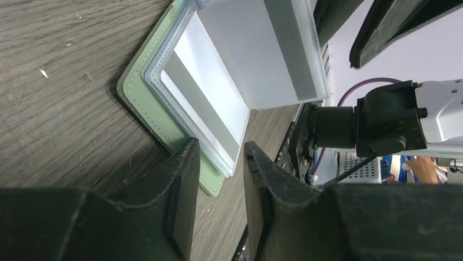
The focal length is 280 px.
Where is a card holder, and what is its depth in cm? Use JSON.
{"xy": [237, 62], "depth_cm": 17.0}
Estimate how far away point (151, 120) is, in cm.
12.2
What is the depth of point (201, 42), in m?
0.151
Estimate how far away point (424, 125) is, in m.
0.317
